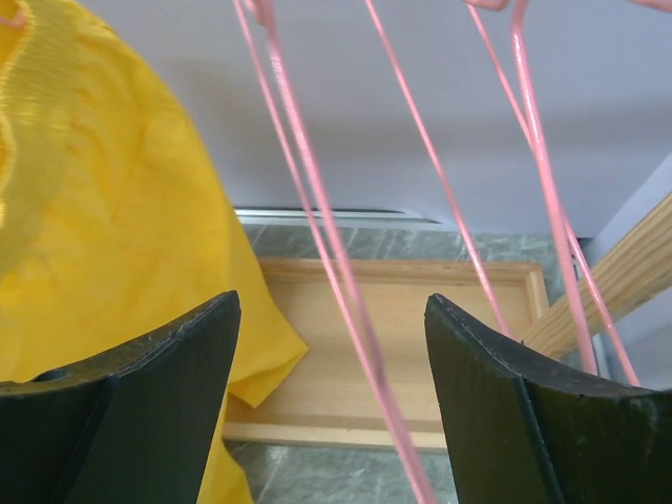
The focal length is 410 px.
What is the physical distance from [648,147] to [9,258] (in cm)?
61.9

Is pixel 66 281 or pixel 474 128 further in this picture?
pixel 474 128

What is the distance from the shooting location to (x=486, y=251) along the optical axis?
24.68 inches

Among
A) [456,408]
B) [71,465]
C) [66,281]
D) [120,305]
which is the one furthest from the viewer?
[120,305]

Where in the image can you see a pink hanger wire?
(334, 247)

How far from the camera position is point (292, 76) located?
46.8 cm

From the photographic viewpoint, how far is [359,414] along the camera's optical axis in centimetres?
51.8

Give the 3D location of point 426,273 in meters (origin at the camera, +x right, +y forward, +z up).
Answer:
(0.116, 0.579, -0.033)

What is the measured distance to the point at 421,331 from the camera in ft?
1.851

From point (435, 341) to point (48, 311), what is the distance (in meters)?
0.293

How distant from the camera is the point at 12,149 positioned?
0.254 metres

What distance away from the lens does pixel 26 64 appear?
289mm

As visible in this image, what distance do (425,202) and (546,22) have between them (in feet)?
0.991

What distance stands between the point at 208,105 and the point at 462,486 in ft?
1.701

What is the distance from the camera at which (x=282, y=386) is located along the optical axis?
1.765 ft

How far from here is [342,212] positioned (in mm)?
684

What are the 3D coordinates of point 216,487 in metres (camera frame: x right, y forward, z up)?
(-0.141, 0.451, -0.263)

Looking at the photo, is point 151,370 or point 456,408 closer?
point 151,370
